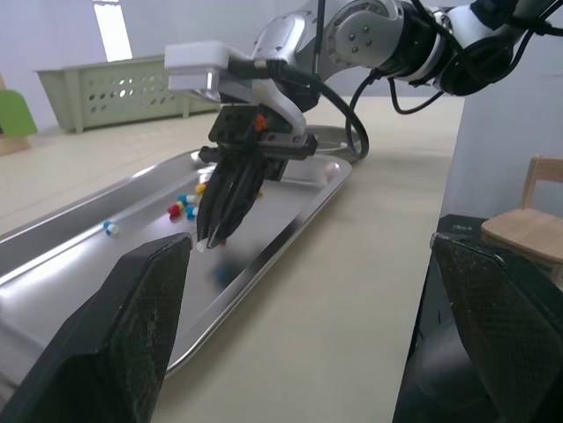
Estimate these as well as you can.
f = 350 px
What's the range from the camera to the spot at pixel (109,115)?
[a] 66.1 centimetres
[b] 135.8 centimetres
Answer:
[a]
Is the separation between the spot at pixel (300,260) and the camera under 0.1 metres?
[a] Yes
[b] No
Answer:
[b]
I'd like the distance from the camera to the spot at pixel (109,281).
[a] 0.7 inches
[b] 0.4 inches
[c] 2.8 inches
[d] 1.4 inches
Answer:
[c]
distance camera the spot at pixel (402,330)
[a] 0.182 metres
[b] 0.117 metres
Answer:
[a]
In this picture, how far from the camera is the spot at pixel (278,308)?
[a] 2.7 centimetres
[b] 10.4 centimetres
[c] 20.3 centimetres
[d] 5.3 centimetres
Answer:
[c]
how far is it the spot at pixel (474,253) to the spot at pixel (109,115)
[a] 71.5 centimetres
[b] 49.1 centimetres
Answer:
[a]
